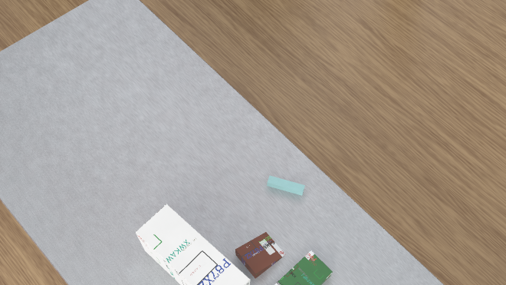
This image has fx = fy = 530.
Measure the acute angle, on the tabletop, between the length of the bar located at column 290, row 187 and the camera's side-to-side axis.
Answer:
17°
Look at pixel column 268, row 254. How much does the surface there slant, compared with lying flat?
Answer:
24°
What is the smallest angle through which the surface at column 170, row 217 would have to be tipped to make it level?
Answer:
0°
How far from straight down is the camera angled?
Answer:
30°
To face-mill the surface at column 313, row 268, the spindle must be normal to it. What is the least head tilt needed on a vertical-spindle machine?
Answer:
0°
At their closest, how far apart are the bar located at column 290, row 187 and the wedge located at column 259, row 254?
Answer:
9.9 cm
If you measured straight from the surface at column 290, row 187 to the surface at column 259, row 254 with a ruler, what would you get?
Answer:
15.8 cm
